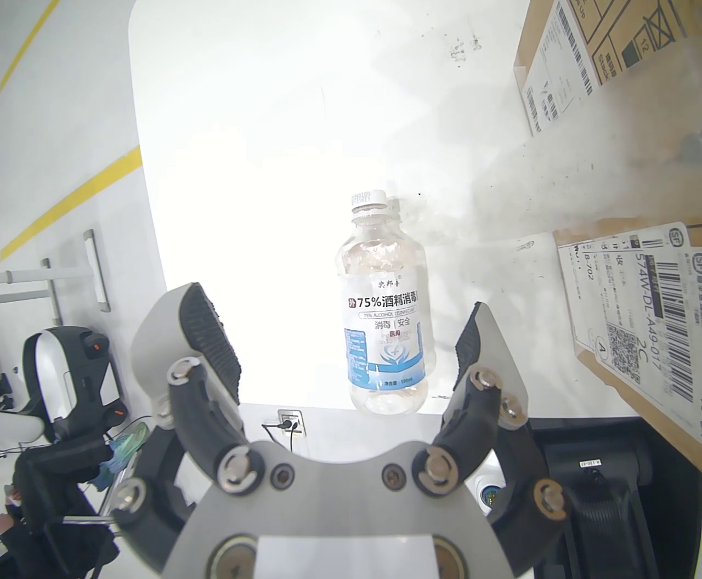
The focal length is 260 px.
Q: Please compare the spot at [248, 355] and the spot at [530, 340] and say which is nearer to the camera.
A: The spot at [530, 340]
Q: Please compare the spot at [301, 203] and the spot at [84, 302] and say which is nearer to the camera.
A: The spot at [301, 203]
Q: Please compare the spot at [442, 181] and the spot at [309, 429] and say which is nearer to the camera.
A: The spot at [442, 181]
